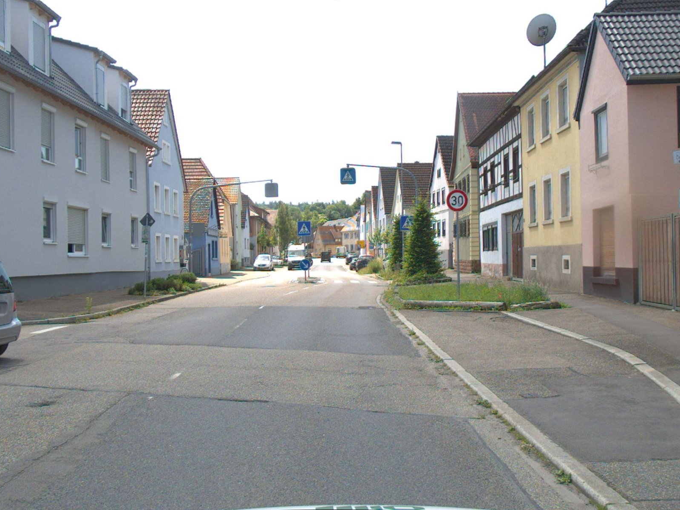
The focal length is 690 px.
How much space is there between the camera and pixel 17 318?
9.64m

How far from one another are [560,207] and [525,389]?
55.5ft

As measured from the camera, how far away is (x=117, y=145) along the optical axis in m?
29.4

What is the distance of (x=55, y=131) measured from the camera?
23.3m

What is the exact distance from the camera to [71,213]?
2468 centimetres

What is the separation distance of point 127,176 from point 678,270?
23.4m

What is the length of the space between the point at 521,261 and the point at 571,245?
25.0ft

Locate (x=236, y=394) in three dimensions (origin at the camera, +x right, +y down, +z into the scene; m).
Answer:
(-1.14, 1.46, 7.56)

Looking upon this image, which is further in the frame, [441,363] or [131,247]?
[131,247]

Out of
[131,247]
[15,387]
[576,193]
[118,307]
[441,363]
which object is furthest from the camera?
[131,247]

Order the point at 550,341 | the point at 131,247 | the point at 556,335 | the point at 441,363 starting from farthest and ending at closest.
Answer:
the point at 131,247
the point at 556,335
the point at 550,341
the point at 441,363

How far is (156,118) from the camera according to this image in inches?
1425

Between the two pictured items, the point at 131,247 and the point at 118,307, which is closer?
the point at 118,307

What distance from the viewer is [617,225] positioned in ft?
58.0

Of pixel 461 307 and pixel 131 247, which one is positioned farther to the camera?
pixel 131 247

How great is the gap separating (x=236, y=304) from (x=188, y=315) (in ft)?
10.9

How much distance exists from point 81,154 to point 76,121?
1.35 metres

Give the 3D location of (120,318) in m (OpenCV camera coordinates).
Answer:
(-5.43, 1.49, 16.90)

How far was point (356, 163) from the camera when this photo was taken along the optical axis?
123ft

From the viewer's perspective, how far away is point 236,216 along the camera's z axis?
75.8 meters

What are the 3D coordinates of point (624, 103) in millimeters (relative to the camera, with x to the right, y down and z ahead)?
(7061, -3579, 17072)

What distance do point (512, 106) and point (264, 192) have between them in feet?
47.6

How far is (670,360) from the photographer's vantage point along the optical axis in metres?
8.70
